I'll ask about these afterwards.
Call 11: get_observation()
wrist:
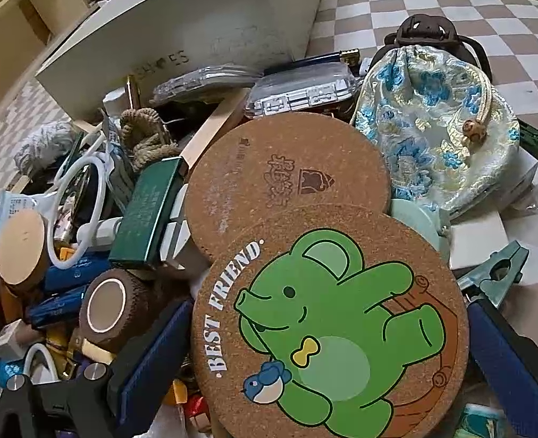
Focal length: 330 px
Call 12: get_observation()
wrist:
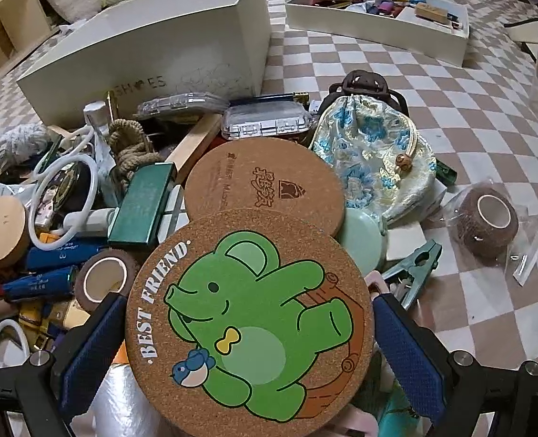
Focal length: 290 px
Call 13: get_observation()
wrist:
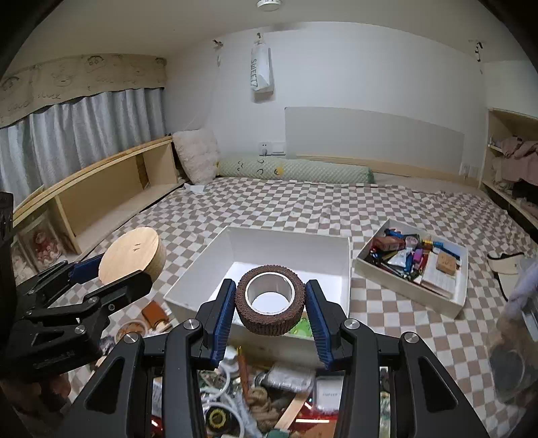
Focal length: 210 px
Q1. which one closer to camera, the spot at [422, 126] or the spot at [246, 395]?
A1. spot at [246, 395]

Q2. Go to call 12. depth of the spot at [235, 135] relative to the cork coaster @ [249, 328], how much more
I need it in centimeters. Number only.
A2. 11.7

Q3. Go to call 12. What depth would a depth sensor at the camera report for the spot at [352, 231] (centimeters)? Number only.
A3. 16.7

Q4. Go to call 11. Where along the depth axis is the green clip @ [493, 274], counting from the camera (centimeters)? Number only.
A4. 10.8

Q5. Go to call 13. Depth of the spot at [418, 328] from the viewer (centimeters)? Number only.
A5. 32.6

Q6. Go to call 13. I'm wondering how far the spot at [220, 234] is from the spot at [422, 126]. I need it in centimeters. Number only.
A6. 122.8

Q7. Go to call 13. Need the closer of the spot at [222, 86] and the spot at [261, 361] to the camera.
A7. spot at [261, 361]

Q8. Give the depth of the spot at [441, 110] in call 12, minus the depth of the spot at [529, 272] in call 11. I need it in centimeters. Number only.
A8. 15.3

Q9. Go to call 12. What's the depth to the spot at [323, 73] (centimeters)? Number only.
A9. 33.2

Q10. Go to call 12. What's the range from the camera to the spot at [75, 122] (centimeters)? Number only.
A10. 30.1

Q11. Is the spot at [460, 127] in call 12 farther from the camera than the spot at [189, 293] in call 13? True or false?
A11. false

